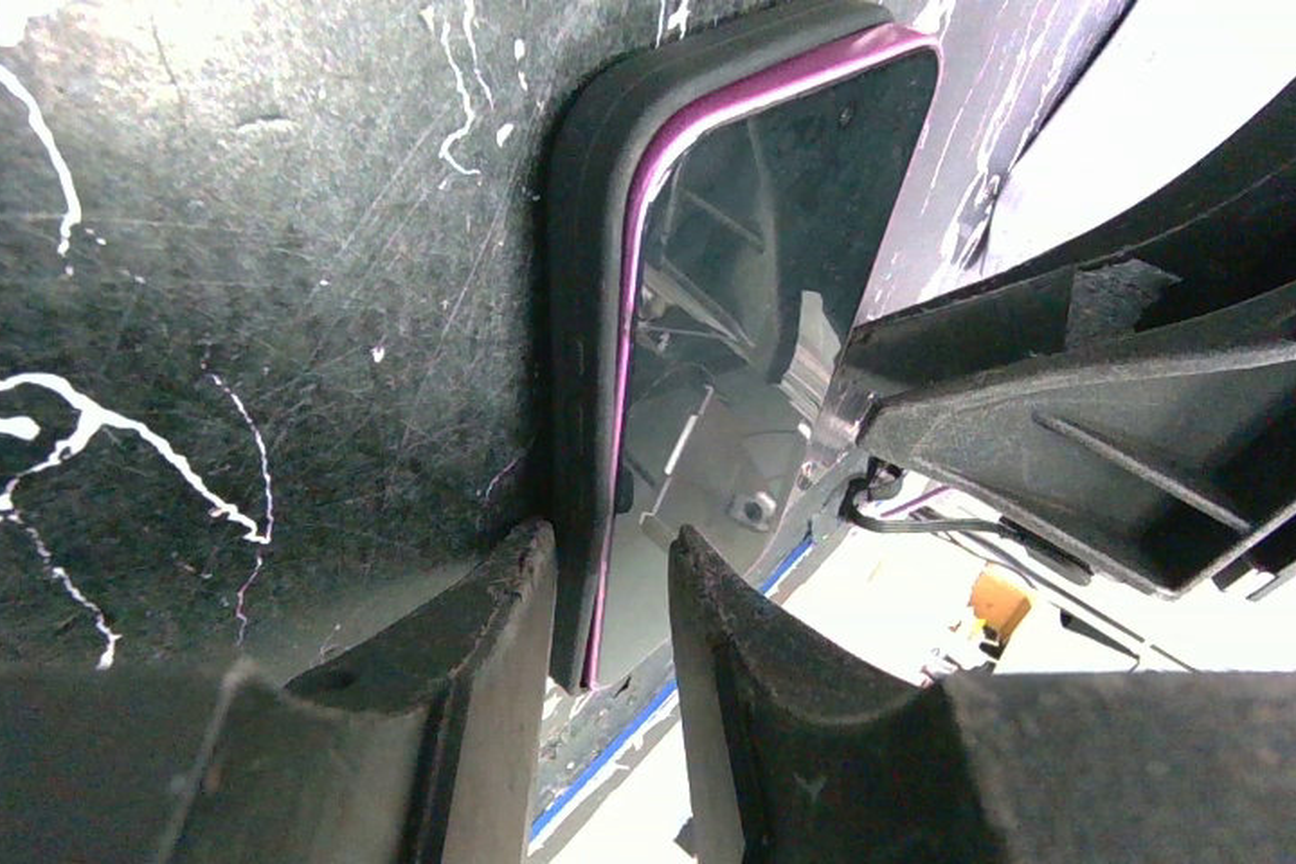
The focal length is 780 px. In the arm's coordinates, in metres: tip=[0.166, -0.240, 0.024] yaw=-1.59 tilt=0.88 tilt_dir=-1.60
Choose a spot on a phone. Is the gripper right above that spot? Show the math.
Phone: at (737, 143)
Spot straight below the gripper: (607, 532)
Error right in the image ≈ 0.021 m
Error up in the image ≈ 0.073 m
Image right, in the arm's axes = (cos(yaw), sin(yaw)) = (cos(-1.59), sin(-1.59)) = (-0.019, -1.000)
Image up, in the arm's axes = (-sin(yaw), cos(yaw)) = (1.000, -0.019)
Move = error right × image right + error up × image up = 0.021 × (-0.019, -1.000) + 0.073 × (1.000, -0.019) = (0.073, -0.022) m
Target = tip + move = (0.166, -0.240) + (0.073, -0.022) = (0.239, -0.262) m
Length of the move = √(0.073² + (-0.022)²) = 0.076 m
Lined up (within 0.02 m)? 0.076 ≥ 0.02, so no
